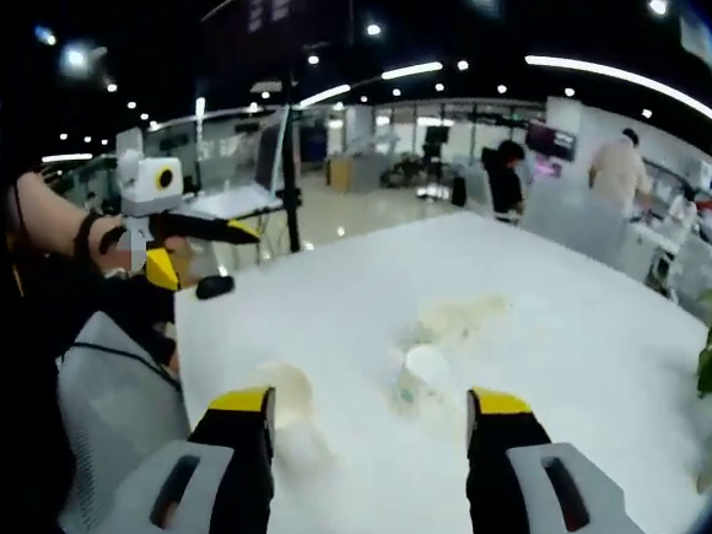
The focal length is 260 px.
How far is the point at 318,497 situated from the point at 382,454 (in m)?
0.086

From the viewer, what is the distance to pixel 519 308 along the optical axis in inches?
18.03

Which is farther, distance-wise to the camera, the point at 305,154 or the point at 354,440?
the point at 305,154

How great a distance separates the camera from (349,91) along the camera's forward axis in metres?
4.859

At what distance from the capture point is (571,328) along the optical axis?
0.384 meters

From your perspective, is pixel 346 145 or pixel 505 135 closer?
pixel 505 135

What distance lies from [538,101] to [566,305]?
5.510m

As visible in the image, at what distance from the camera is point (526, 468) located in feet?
0.143

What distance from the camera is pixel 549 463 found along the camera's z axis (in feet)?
0.138

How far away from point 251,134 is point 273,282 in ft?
19.094

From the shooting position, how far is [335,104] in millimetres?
4999

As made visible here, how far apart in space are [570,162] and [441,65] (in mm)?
2629

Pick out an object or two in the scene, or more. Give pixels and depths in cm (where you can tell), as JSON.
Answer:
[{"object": "stand", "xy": [291, 201], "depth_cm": 76.6}, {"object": "upside-down cup", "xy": [422, 377], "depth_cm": 23.8}, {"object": "grey mesh chair", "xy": [116, 394]}]

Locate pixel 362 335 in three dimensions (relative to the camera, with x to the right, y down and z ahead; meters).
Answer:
(0.011, 0.111, 0.413)

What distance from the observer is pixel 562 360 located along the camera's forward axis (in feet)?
1.041

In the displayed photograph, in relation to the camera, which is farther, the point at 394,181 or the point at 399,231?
the point at 394,181

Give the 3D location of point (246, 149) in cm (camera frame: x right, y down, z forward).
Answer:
(-249.5, -267.0, 510.0)

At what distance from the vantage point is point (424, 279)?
0.577 metres
